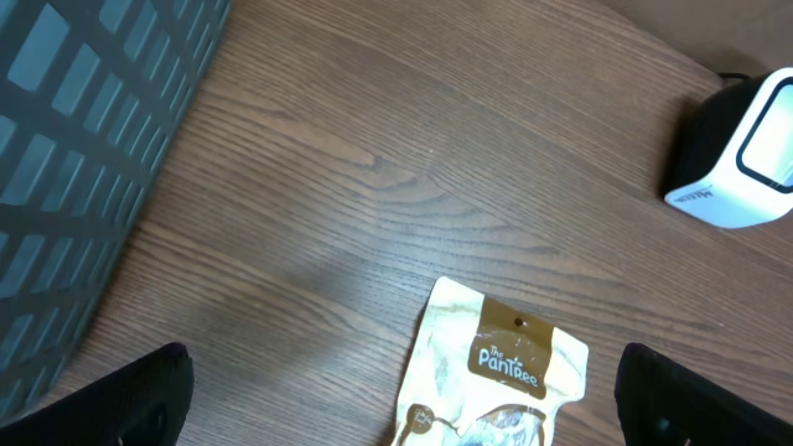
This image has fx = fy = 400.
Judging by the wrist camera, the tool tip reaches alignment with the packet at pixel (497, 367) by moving down.
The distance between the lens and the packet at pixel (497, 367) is 31.6 centimeters.
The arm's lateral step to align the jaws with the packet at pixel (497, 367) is 7.9 centimeters to the right.
